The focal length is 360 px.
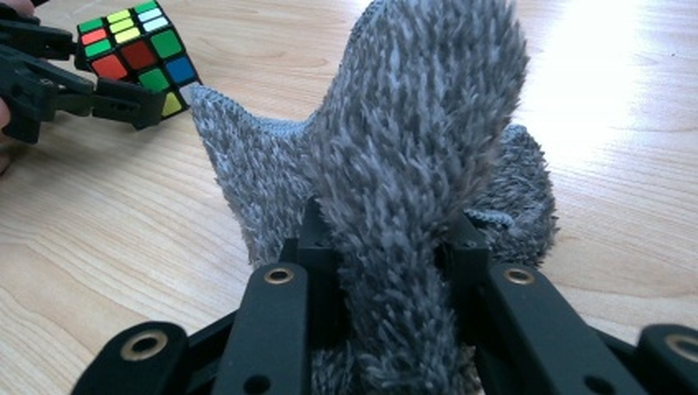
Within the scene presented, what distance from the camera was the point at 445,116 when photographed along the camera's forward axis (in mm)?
70

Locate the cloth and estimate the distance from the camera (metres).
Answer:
(412, 148), 0.071 metres

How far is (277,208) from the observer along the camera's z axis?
0.12 metres

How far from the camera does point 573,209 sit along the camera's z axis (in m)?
0.17

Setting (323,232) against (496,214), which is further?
(496,214)

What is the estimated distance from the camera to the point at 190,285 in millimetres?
173

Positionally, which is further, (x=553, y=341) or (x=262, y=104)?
(x=262, y=104)

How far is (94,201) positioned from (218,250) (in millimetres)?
98

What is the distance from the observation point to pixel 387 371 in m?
0.07

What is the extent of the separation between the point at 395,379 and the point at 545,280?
0.117 feet

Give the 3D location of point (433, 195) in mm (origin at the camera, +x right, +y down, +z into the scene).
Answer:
(17, 0, 71)

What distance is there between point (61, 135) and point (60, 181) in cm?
5.4

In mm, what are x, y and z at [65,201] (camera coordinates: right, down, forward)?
(-175, 3, 220)

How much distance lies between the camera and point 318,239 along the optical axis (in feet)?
0.26

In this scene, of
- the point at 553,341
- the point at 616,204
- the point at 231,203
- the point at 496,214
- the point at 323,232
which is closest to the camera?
the point at 553,341

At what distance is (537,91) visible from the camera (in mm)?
230

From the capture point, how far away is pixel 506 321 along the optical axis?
6.2cm

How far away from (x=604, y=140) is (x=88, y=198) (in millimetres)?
306
